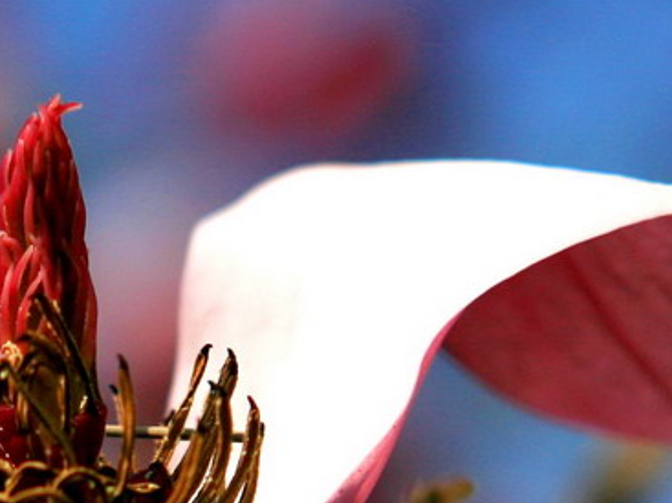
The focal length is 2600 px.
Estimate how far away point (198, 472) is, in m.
0.202
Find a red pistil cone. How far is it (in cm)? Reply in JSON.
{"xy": [41, 236], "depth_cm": 20.1}
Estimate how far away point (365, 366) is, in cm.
20.0
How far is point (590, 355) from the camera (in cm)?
22.7
